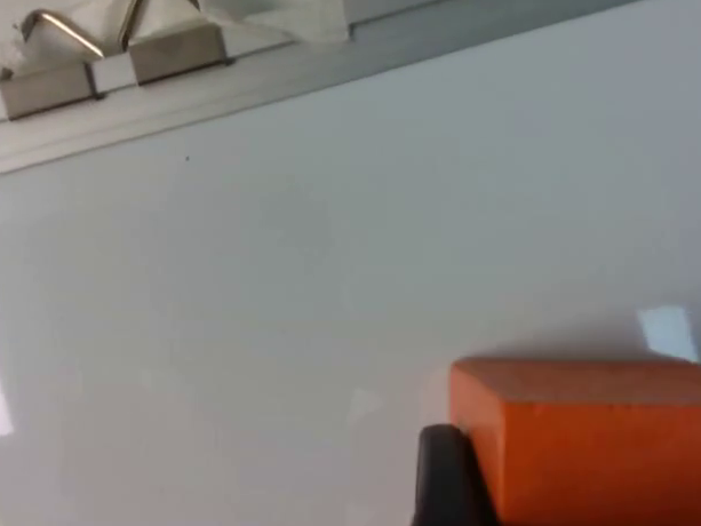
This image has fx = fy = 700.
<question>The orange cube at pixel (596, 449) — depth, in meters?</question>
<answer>0.091 meters.</answer>
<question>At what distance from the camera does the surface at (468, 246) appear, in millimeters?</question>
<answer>148 millimeters.</answer>
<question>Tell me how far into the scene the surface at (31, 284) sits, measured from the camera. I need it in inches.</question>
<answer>5.9 inches.</answer>
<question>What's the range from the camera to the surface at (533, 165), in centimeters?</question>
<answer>14.8 centimeters.</answer>
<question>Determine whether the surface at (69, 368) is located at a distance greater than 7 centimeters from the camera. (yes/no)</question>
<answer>Yes.</answer>
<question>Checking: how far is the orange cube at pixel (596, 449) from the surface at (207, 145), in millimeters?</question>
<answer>99 millimeters.</answer>
